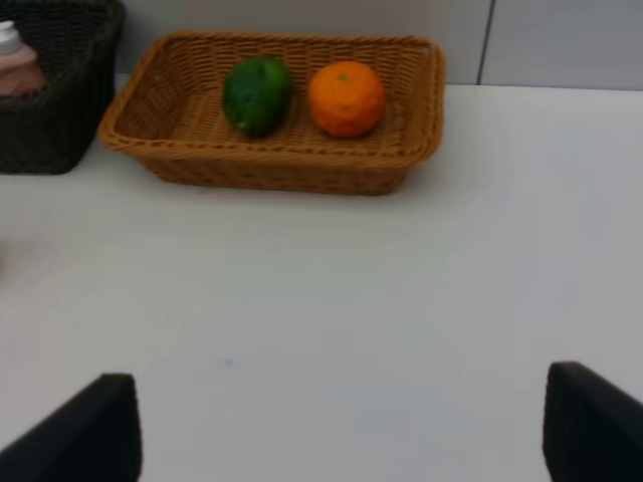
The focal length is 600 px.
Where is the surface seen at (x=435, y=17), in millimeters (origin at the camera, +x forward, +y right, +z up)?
(622, 117, 232)

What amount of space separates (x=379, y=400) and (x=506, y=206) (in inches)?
8.87

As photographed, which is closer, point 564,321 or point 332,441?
point 332,441

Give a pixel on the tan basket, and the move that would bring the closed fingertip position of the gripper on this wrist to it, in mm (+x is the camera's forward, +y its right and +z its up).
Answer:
[282,166], offset (400, -37, 99)

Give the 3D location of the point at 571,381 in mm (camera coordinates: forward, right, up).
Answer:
(106, 43, -23)

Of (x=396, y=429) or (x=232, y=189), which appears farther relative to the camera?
(x=232, y=189)

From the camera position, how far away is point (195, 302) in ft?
1.583

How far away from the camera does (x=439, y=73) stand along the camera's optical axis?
1.879ft

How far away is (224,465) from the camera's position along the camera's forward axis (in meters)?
0.389

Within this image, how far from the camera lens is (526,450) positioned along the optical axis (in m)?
0.384

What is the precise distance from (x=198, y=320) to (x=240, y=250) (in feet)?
0.254

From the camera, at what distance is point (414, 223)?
1.740 ft

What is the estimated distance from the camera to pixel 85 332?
1.540 ft

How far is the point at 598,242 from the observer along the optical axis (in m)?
0.501

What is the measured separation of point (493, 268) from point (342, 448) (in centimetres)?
19.4

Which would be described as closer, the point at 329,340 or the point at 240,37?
the point at 329,340

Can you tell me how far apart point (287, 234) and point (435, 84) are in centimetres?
19.5

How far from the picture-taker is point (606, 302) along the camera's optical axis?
45.9 cm
